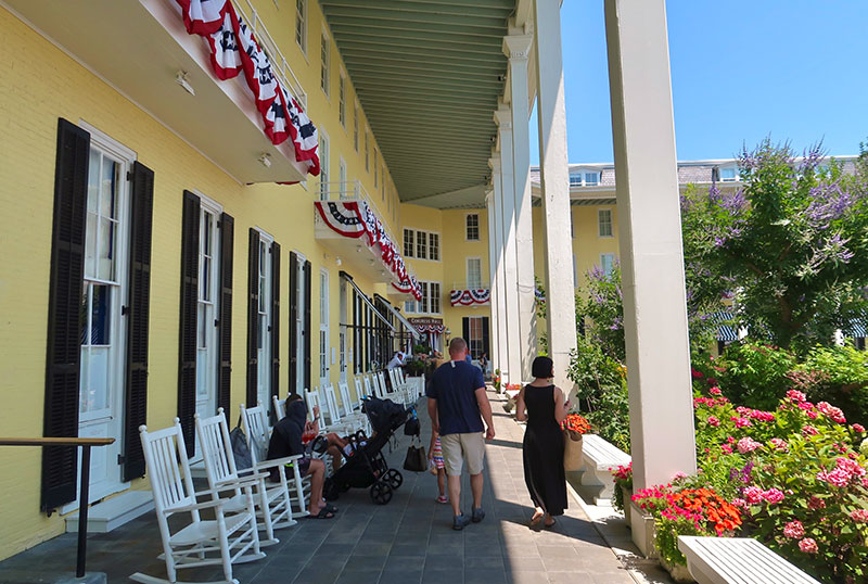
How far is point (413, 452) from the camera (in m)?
6.422
